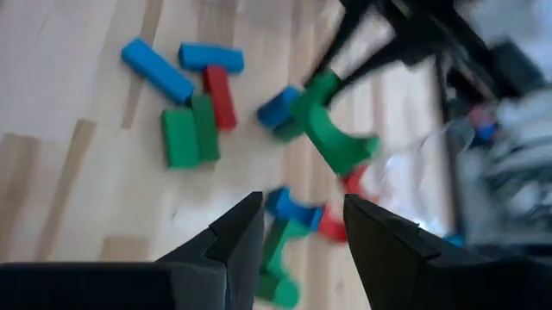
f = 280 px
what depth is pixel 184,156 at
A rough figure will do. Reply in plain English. The z-distance from the camera to pixel 184,156 is 28 cm.
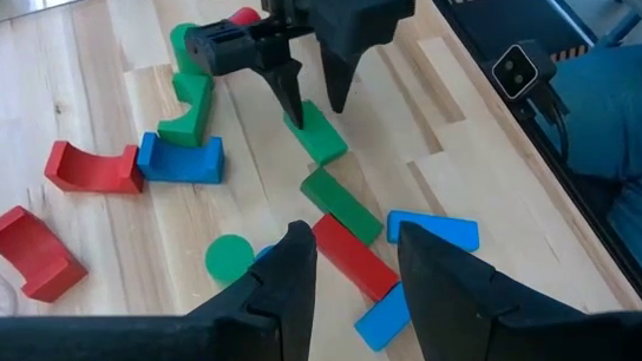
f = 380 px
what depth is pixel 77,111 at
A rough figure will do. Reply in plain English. The z-distance from the camera to pixel 77,111 is 33 cm.
